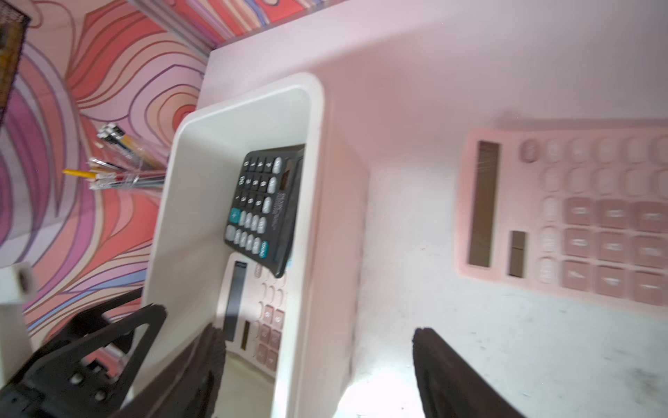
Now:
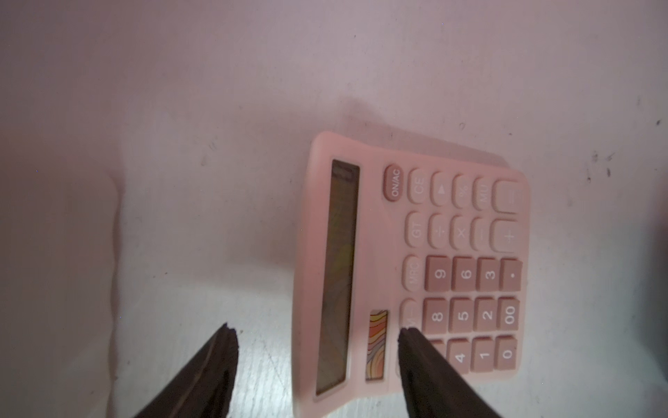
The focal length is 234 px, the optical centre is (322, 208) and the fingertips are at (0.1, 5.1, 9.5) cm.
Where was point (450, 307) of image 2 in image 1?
[597, 238]
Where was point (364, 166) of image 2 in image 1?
[504, 143]
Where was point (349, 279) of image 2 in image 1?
[492, 206]
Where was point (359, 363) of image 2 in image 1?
[502, 262]
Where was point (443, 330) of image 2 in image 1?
[589, 254]
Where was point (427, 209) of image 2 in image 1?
[565, 165]
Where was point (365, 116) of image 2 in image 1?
[514, 116]
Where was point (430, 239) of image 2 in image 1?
[569, 186]
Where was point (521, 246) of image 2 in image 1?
out of view
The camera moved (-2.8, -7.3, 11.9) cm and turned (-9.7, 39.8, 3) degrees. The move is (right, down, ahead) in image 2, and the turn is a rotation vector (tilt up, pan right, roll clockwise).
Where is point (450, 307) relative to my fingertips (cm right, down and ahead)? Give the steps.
In image 1: (597, 238)
Lens distortion: small
With the camera's turn undone = (597, 238) rotated by (9.7, -39.8, -3) degrees = (362, 187)
Parallax in y = 187 - 307 = -120 px
Pixels from centre = 187 - 208 = -21 px
Depth = (focal length * move down - pixels from centre * move ahead) / parallax = (234 * (-7.3) - (-21) * 11.9) / (-120) = (-1708.2 - (-249.9)) / (-120) = -1458.3 / (-120) = 12.2 cm
Right of the camera: about 6.7 cm
Down from the camera: about 4.8 cm
Offset = (right, down, depth) - fingertips = (6.7, 4.8, 12.2) - (0.1, 5.1, 9.5) = (6.6, -0.3, 2.7) cm
Between the fingers? no
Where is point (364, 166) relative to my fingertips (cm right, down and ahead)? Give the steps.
In image 1: (504, 143)
Lens distortion: small, but non-square pixels can throw off triangulation
Depth by eye: about 11.4 cm
Right of the camera: about 2.0 cm
Down from the camera: about -1.9 cm
Offset = (right, down, depth) - fingertips = (2.0, -1.9, 11.4) - (0.1, 5.1, 9.5) = (1.9, -7.0, 1.9) cm
Between the fingers? no
